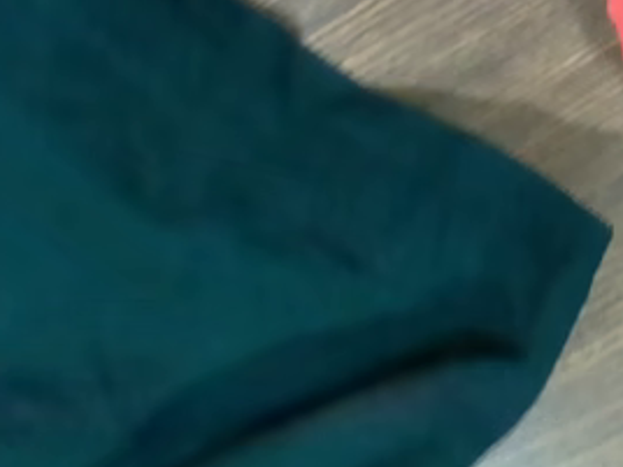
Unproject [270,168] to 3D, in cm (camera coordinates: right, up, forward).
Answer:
(-1.2, 2.2, 26.7)

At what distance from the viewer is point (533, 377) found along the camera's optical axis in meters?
0.248

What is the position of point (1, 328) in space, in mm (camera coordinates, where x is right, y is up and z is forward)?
(-115, -37, 309)

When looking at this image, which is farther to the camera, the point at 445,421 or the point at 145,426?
the point at 145,426

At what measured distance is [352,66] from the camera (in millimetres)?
255

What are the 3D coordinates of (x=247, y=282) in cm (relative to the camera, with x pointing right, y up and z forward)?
(-2.1, -1.8, 27.6)

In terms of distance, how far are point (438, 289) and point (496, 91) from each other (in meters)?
0.069

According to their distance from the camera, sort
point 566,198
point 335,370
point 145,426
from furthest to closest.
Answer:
point 145,426
point 335,370
point 566,198

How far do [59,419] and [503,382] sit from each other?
0.565 ft

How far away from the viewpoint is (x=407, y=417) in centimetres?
26.2

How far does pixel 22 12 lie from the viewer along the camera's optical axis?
0.284 meters

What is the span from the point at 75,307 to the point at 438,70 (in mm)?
160

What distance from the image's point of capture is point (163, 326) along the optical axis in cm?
28.8

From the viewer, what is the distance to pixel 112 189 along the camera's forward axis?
28.6cm

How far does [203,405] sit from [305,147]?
104 millimetres

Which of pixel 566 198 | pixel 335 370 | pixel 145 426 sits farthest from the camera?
pixel 145 426

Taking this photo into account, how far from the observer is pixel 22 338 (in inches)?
12.09

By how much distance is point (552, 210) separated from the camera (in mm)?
240

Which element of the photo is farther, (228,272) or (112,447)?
(112,447)

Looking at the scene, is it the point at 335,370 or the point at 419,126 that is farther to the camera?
the point at 335,370

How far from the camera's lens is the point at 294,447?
0.914ft

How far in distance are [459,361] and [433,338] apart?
12 millimetres

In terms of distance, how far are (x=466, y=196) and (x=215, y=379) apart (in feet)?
0.378
